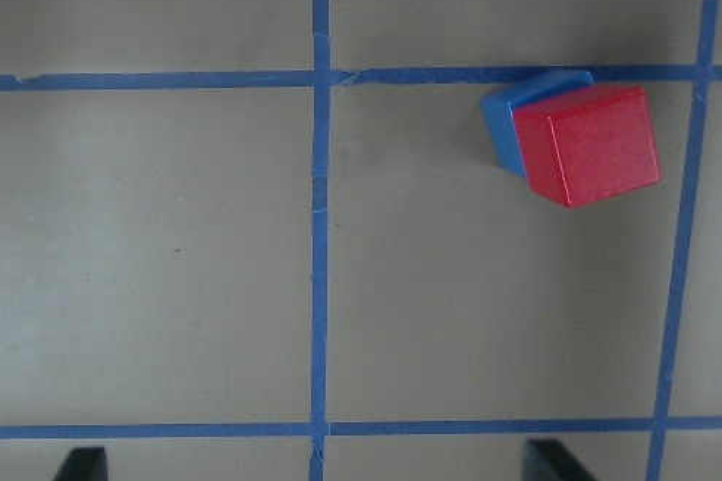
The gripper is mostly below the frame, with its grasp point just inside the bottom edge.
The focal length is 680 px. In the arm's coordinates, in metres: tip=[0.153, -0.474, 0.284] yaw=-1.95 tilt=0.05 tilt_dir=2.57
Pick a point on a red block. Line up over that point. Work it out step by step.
Red block: pixel (587, 138)
Spot straight below the gripper: (284, 237)
Error right in the image ≈ 0.149 m
Error up in the image ≈ 0.067 m
Image right, in the arm's axes = (cos(yaw), sin(yaw)) = (cos(-1.95), sin(-1.95)) = (-0.370, -0.929)
Image up, in the arm's axes = (-sin(yaw), cos(yaw)) = (0.929, -0.370)
Move = error right × image right + error up × image up = 0.149 × (-0.370, -0.929) + 0.067 × (0.929, -0.370) = (0.007, -0.163) m
Goal = tip + move = (0.153, -0.474) + (0.007, -0.163) = (0.160, -0.637) m
Distance to move = √(0.007² + (-0.163)²) = 0.163 m
Lined up before moving (within 0.02 m)? 0.163 ≥ 0.02, so no
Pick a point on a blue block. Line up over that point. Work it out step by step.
Blue block: pixel (499, 106)
Spot straight below the gripper: (284, 237)
Error right in the image ≈ 0.125 m
Error up in the image ≈ 0.084 m
Image right, in the arm's axes = (cos(yaw), sin(yaw)) = (cos(-1.95), sin(-1.95)) = (-0.370, -0.929)
Image up, in the arm's axes = (-sin(yaw), cos(yaw)) = (0.929, -0.370)
Move = error right × image right + error up × image up = 0.125 × (-0.370, -0.929) + 0.084 × (0.929, -0.370) = (0.032, -0.147) m
Goal = tip + move = (0.153, -0.474) + (0.032, -0.147) = (0.185, -0.621) m
Distance to move = √(0.032² + (-0.147)²) = 0.150 m
Lined up before moving (within 0.02 m)? 0.150 ≥ 0.02, so no
